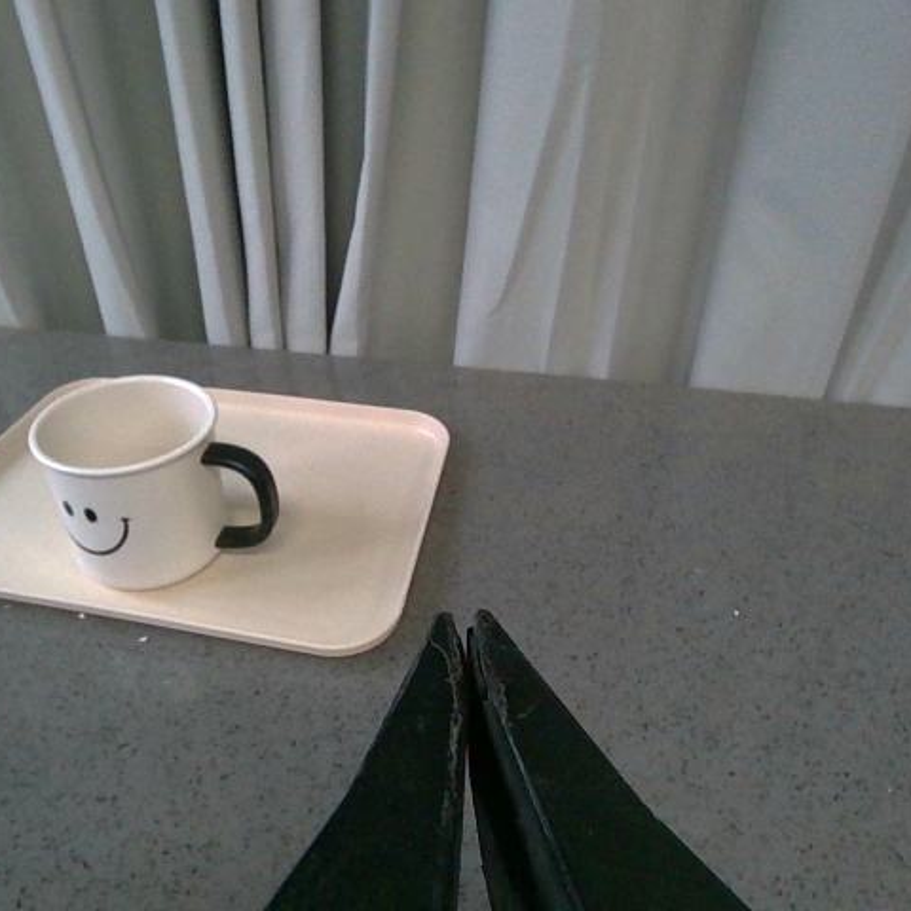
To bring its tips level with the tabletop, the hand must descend 9 in.
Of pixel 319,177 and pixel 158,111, pixel 319,177 is lower.
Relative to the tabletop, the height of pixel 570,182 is 6 in.
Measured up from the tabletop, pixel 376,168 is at 7 in.
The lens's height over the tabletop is 12 in.
